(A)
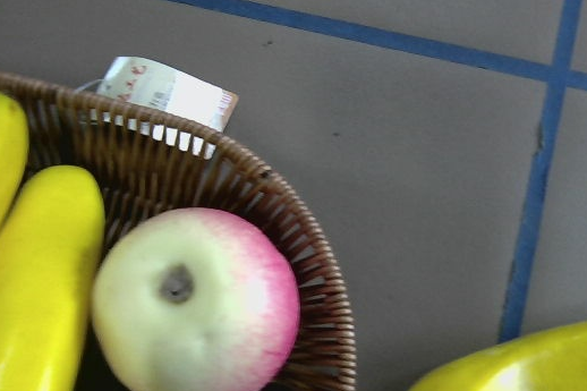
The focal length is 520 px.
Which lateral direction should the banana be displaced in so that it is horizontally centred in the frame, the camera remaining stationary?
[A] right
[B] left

[B] left

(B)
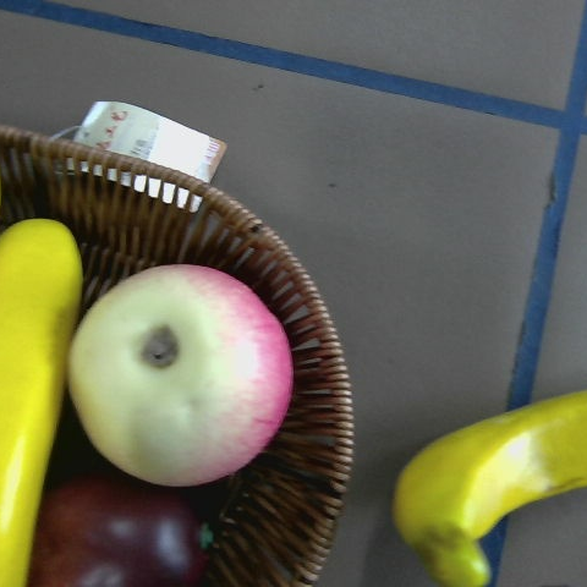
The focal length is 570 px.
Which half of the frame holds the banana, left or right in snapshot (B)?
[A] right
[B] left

[A] right

